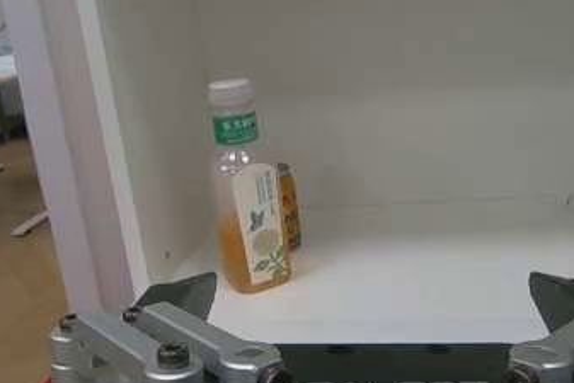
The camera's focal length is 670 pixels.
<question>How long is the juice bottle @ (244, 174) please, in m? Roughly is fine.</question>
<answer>0.20</answer>
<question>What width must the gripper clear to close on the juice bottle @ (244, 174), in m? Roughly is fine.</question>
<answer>0.06</answer>
